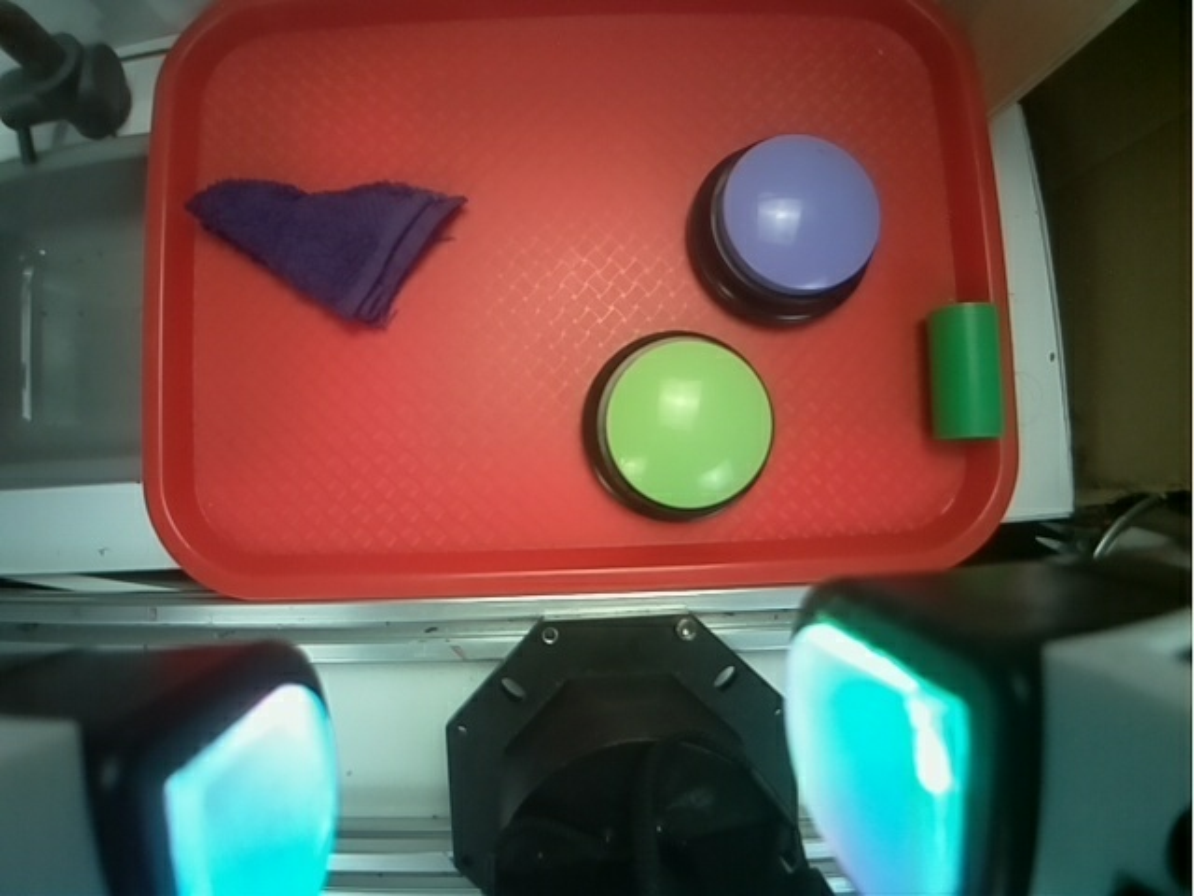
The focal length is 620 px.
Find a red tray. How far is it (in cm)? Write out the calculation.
Pixel: (374, 504)
Opposite edges: (146, 300), (1006, 300)
Size in the image = 1006 − 146 = 860 px
True size ≈ 40.6 cm
Depth = focal length × true size / size in the image = 620 × 40.6 / 860 = 29.3 cm
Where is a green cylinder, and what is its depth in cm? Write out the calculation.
Pixel: (967, 368)
Opposite edges: (961, 303), (969, 439)
Size in the image = √((969 − 961)² + (439 − 303)²) = 136 px
True size ≈ 6.2 cm
Depth = focal length × true size / size in the image = 620 × 6.2 / 136 = 28.3 cm
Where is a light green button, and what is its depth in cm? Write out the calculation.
Pixel: (681, 424)
Opposite edges: (640, 352), (735, 495)
Size in the image = √((735 − 640)² + (495 − 352)²) = 172 px
True size ≈ 7.2 cm
Depth = focal length × true size / size in the image = 620 × 7.2 / 172 = 26.0 cm
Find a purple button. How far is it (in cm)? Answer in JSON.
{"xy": [795, 217], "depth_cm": 26.1}
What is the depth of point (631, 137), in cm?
29.7
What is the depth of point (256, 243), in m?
0.283
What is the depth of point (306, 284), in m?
0.284
